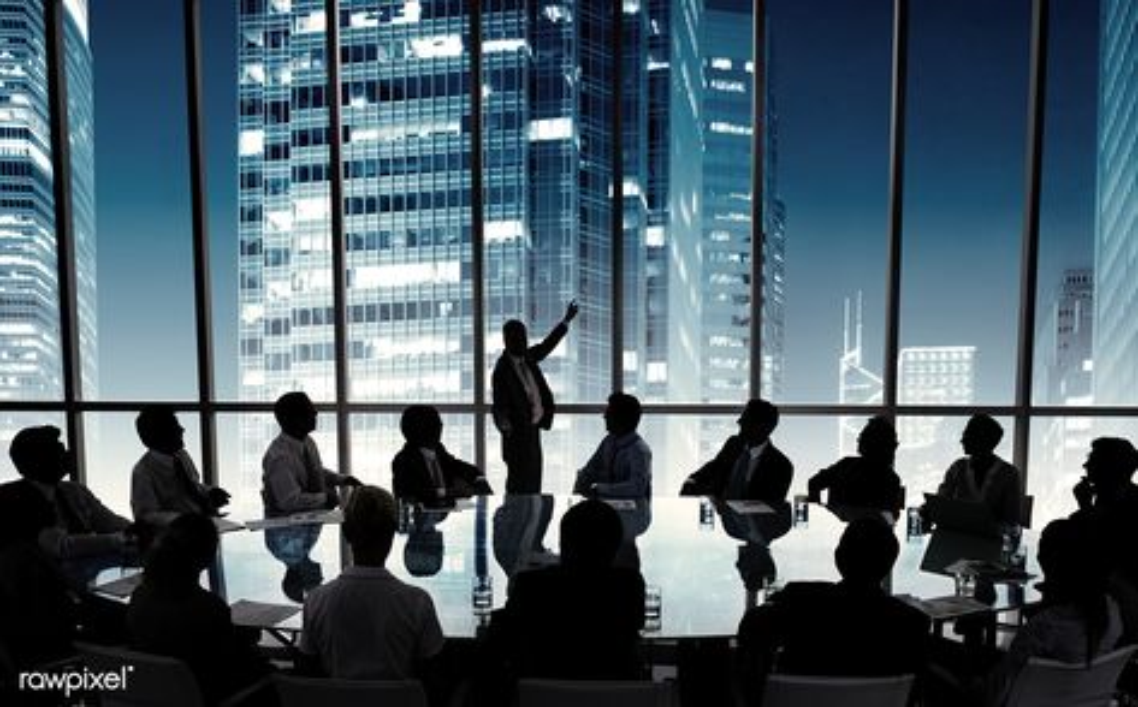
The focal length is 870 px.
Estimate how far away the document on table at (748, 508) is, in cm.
475.0
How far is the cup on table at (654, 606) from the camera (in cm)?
273.0
